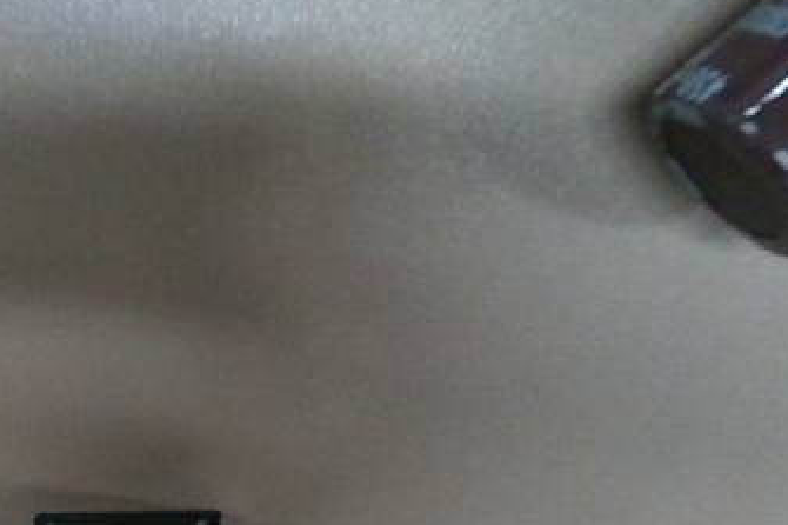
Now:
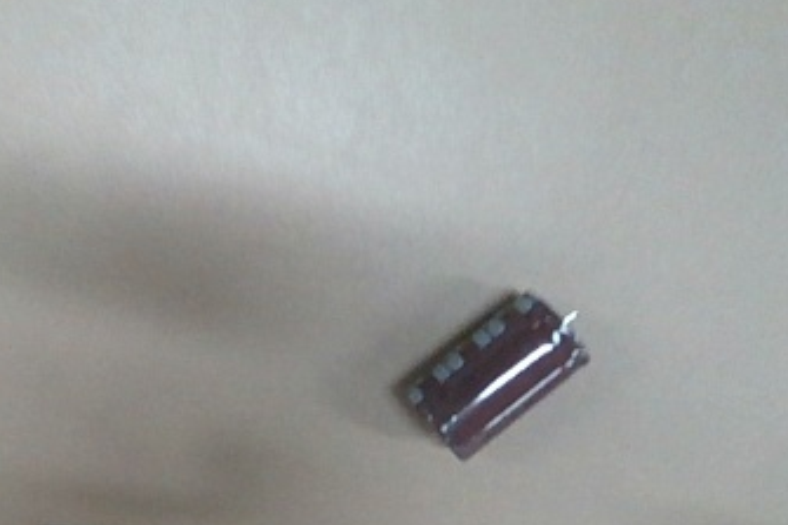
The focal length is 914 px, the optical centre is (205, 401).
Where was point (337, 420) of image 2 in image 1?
[480, 184]
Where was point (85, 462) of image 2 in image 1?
out of view
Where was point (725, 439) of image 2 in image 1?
out of view
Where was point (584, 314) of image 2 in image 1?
out of view
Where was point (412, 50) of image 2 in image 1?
out of view
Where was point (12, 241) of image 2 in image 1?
out of view
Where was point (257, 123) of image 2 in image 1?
out of view
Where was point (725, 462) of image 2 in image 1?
out of view
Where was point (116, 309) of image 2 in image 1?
out of view
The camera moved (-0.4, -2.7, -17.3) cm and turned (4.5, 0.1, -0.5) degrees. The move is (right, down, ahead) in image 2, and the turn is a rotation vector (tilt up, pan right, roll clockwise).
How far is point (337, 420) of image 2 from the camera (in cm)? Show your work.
Match in image 1: (480, 184)
Lens distortion: small
With the camera's turn undone = (480, 184) rotated by (-4.5, -0.1, 0.5) degrees = (476, 261)
Shift in y = 261 − 420 = -159 px
Pixels from centre = 261 − 401 = -140 px
Depth = (focal length × move down − pixels from centre × move ahead) / shift = (914 × (-2.7) − (-140) × (-17.3)) / (-159) = (-2467.8 − 2422) / (-159) = -4889.8 / (-159) = 30.8 cm
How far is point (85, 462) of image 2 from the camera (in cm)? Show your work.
Match in image 1: out of view, so can't triangulate
Depth by eye ≈ 31.5 cm
